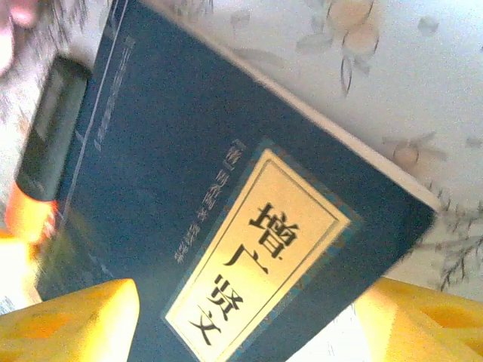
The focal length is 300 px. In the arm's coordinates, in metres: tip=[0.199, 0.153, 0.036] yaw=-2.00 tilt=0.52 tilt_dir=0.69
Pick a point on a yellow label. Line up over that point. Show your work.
Yellow label: at (256, 256)
Where the gripper would land: (254, 284)
Gap right in the picture ≈ 0.001 m
Gap up in the picture ≈ 0.010 m
Picture right, in the arm's axes = (cos(yaw), sin(yaw)) = (cos(-2.00), sin(-2.00)) = (-0.416, -0.909)
Picture up, in the arm's axes = (-sin(yaw), cos(yaw)) = (0.909, -0.416)
Move = gap right · picture right + gap up · picture up = 0.001 · (-0.416, -0.909) + 0.010 · (0.909, -0.416) = (0.009, -0.005) m
New position = tip + move = (0.199, 0.153) + (0.009, -0.005) = (0.208, 0.148) m
Distance to move = √(0.009² + (-0.005)²) = 0.010 m
Lined up to begin with (within 0.02 m)? 0.010 < 0.02, so yes
